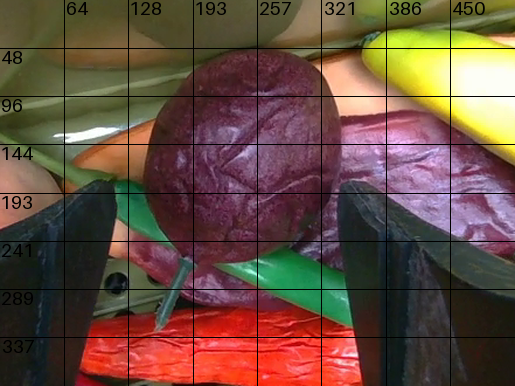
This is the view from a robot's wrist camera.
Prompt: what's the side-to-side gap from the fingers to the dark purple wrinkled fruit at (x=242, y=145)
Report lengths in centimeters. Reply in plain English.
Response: The TCP must translate sideways to align with the dark purple wrinkled fruit at (x=242, y=145), by 0.6 cm right.

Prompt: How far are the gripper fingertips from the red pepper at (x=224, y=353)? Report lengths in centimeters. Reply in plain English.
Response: The red pepper at (x=224, y=353) lies roughly 7.1 cm from the fingertips.

